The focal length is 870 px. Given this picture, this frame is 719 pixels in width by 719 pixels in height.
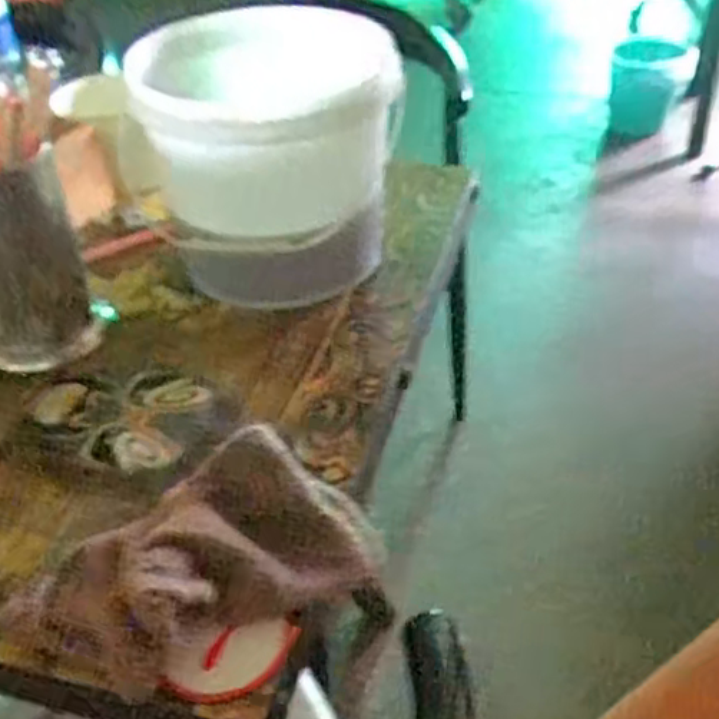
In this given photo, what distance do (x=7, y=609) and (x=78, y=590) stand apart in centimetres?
4.4

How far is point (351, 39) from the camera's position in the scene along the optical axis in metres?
0.831

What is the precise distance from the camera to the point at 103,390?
72.3cm

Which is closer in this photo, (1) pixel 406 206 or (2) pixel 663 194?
(1) pixel 406 206

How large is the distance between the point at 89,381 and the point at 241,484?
22.2cm

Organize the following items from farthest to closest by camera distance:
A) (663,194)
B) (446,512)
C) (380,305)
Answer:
(663,194)
(446,512)
(380,305)

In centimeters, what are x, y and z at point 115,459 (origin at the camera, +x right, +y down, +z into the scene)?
(-18.7, 7.6, 66.3)

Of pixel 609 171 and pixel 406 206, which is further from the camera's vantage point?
pixel 609 171

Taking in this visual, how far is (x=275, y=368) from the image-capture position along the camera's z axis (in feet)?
2.440

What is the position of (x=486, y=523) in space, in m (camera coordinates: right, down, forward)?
(0.254, 0.329, 1.735)

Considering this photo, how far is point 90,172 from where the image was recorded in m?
0.982

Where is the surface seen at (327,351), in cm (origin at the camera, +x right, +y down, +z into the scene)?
(-2.7, -0.6, 74.2)

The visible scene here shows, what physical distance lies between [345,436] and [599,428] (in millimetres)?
1282

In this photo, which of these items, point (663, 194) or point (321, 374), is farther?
point (663, 194)

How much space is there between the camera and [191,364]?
29.19 inches

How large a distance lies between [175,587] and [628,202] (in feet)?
7.727

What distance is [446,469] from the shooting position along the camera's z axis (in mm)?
1721

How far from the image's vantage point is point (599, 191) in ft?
8.495

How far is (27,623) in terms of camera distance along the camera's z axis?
528 millimetres

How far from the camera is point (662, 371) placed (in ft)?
6.380

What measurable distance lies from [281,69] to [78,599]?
0.550 metres

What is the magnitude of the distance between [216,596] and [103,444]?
0.666 feet

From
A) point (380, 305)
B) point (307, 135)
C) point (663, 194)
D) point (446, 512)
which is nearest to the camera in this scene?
point (307, 135)
